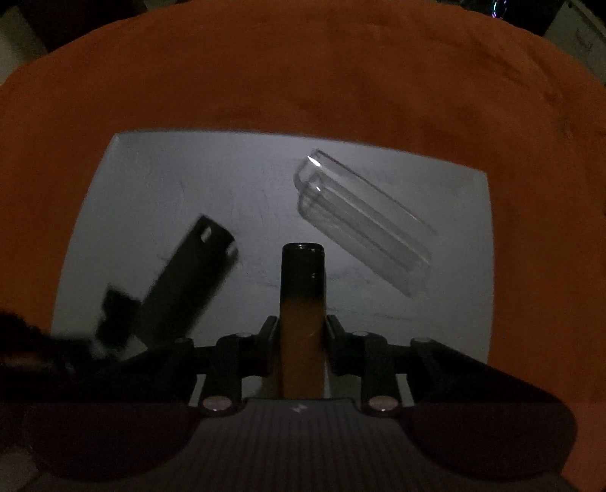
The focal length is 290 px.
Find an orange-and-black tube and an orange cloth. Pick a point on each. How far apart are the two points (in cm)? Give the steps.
Orange-and-black tube: pixel (302, 303), depth ≈ 12.8 cm
Orange cloth: pixel (303, 76), depth ≈ 26.3 cm
Offset across the image ≈ 21.8 cm
Depth offset = 26.3 − 12.8 = 13.5 cm
Straight-line distance = √(offset across the image² + depth offset²) = √(21.8² + 13.5²) = 25.6 cm
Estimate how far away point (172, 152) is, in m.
0.22
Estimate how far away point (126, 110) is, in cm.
27.0
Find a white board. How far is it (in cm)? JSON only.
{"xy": [171, 178], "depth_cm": 21.0}
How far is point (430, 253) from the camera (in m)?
0.18
